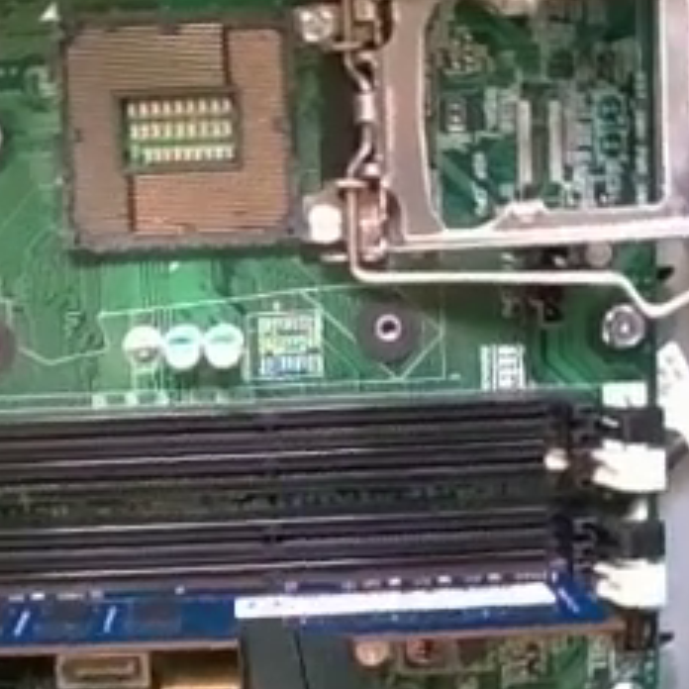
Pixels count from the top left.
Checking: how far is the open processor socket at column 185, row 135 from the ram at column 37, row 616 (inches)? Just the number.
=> 4
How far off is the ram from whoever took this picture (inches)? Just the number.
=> 8
